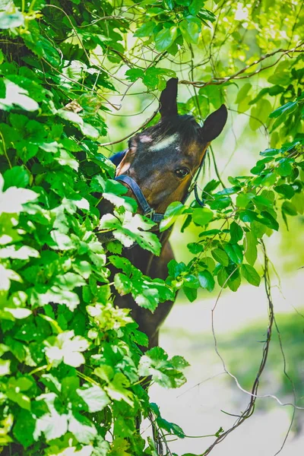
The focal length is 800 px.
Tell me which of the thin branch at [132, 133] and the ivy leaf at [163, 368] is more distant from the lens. the thin branch
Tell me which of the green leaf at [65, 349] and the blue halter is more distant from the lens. the blue halter
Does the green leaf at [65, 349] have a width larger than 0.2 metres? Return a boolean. false
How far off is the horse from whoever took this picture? roughly 3.31 metres
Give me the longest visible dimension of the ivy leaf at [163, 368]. roughly 0.16 metres
